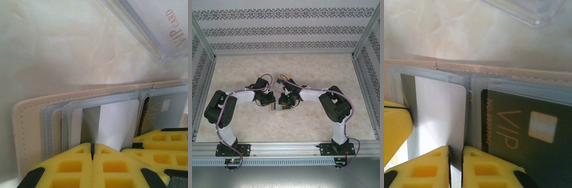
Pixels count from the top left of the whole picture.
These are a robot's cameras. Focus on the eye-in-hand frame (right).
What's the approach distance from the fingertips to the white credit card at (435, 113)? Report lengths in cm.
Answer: About 1.4 centimeters
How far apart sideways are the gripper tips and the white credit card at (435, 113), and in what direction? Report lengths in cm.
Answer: 1.3 centimeters to the left
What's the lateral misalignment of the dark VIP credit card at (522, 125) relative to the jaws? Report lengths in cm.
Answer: 2.8 centimeters to the right
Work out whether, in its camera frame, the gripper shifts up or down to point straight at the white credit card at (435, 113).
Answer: Up
